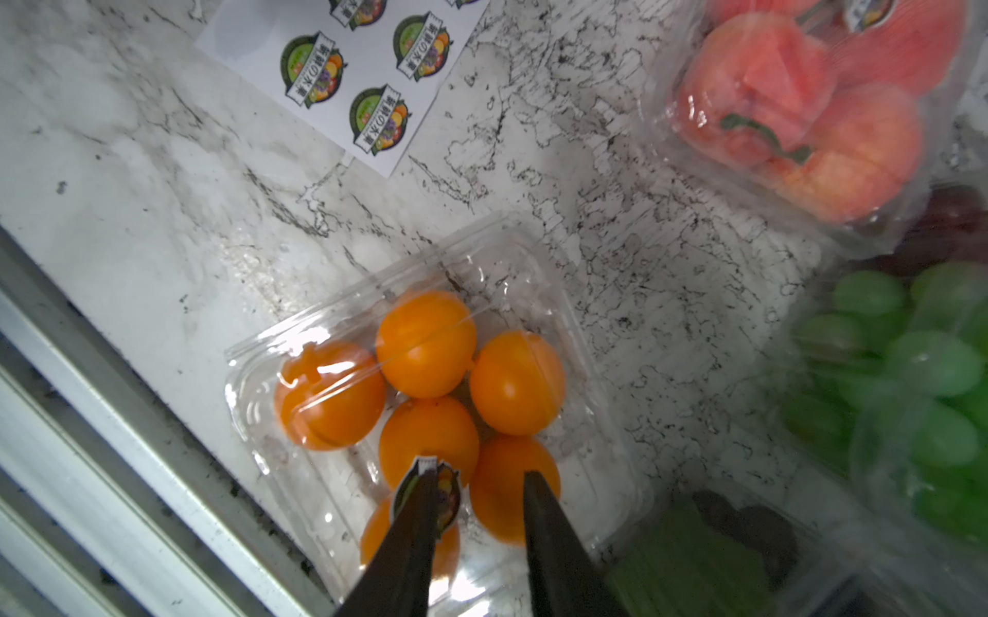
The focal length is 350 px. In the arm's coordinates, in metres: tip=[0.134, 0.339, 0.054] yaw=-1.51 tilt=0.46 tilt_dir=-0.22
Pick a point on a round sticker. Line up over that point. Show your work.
Round sticker: pixel (450, 496)
Spot straight below the gripper: (478, 470)
Gap right in the picture ≈ -0.009 m
Gap up in the picture ≈ -0.002 m
Picture right, in the arm's axes = (cos(yaw), sin(yaw)) = (cos(-1.51), sin(-1.51)) = (0.061, -0.998)
Picture up, in the arm's axes = (-sin(yaw), cos(yaw)) = (0.998, 0.061)
Move = gap right · picture right + gap up · picture up = -0.009 · (0.061, -0.998) + (-0.002) · (0.998, 0.061) = (-0.003, 0.009) m
Goal = tip + move = (0.134, 0.339) + (-0.003, 0.009) = (0.131, 0.348) m
Length of the move = √((-0.003)² + 0.009²) = 0.009 m
Already lined up (within 0.02 m)? 0.009 < 0.02, so yes
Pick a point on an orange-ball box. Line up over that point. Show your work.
Orange-ball box: pixel (534, 288)
Spot straight below the gripper: (478, 470)
Gap right in the picture ≈ 0.026 m
Gap up in the picture ≈ 0.054 m
Picture right, in the arm's axes = (cos(yaw), sin(yaw)) = (cos(-1.51), sin(-1.51)) = (0.061, -0.998)
Picture up, in the arm's axes = (-sin(yaw), cos(yaw)) = (0.998, 0.061)
Move = gap right · picture right + gap up · picture up = 0.026 · (0.061, -0.998) + 0.054 · (0.998, 0.061) = (0.055, -0.023) m
Goal = tip + move = (0.134, 0.339) + (0.055, -0.023) = (0.189, 0.316) m
Length of the move = √(0.055² + (-0.023)²) = 0.060 m
Already lined up (within 0.02 m)? 0.060 ≥ 0.02, so no
